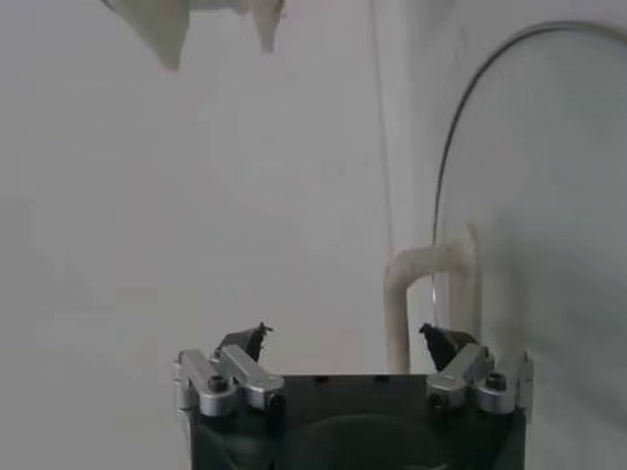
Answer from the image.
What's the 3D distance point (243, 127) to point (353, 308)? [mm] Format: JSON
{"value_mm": 296}
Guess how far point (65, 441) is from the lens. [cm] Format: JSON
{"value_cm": 58.3}
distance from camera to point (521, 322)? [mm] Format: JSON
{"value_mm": 219}
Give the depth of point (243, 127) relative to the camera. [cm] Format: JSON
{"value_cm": 58.1}
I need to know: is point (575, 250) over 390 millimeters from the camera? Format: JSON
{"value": false}
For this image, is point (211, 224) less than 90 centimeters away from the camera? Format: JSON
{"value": true}
